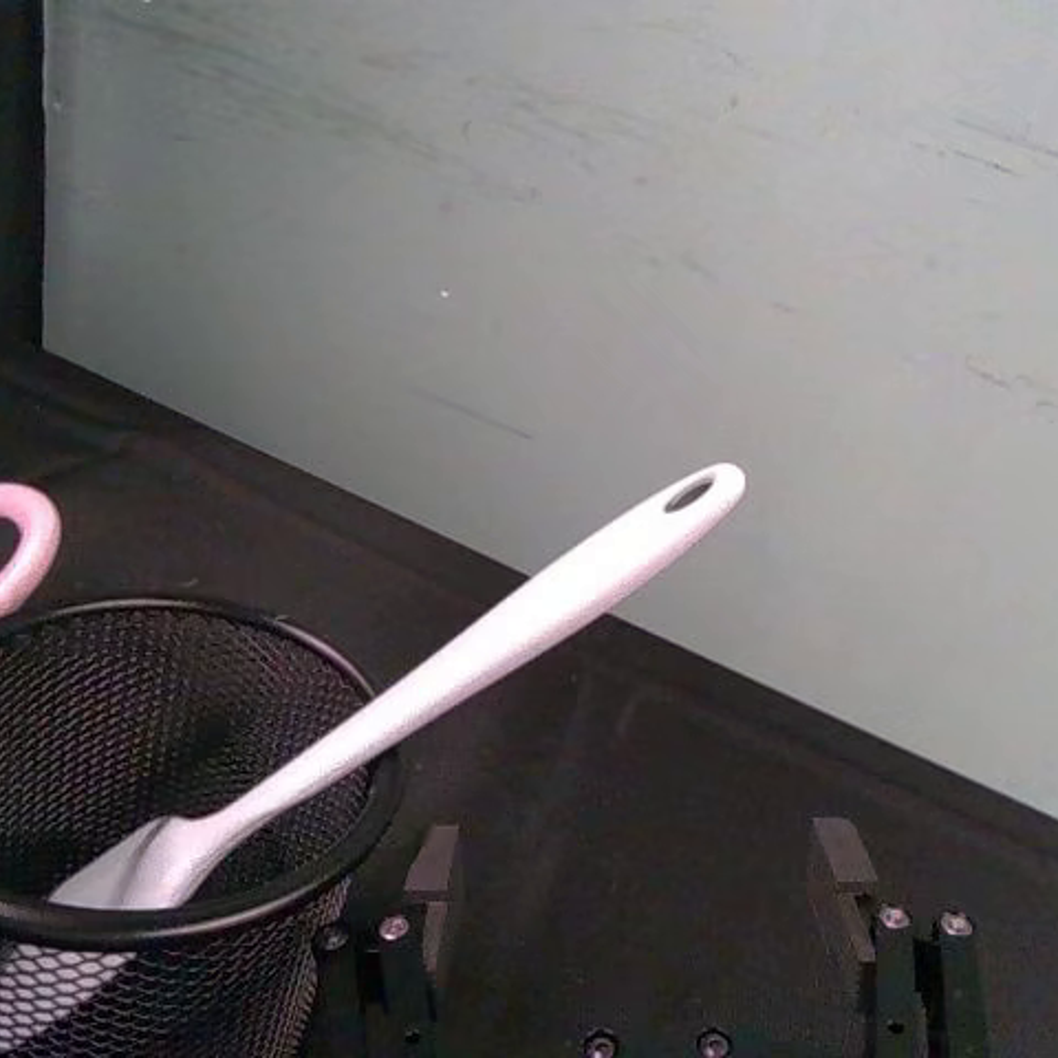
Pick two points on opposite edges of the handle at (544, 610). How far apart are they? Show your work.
Physical span ~ 13.0 cm
Opposite edges: (219, 838), (741, 473)
Span in the image = sqrt((741 - 219)**2 + (838 - 473)**2) = 637 px
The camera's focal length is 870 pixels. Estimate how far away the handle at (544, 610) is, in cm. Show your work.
Depth = focal length * physical span / span in the image = 870 * 13.0 / 637 = 17.8 cm
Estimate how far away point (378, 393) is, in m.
0.794
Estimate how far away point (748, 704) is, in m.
0.410
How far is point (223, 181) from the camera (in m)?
0.764
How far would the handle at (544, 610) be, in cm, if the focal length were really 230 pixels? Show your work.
Depth = focal length * physical span / span in the image = 230 * 13.0 / 637 = 4.7 cm
